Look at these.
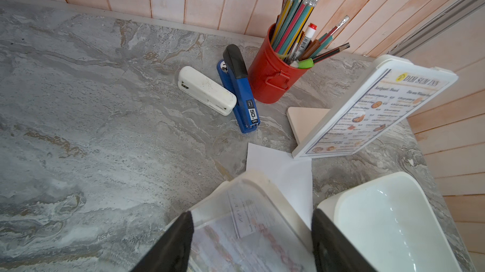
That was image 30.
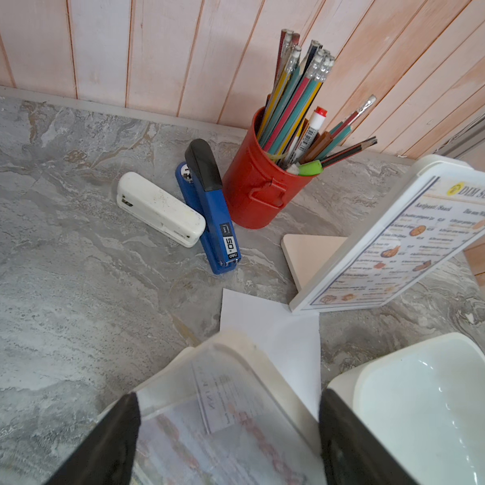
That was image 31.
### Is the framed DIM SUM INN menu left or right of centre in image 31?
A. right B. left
A

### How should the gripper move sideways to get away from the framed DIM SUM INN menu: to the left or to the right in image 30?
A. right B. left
B

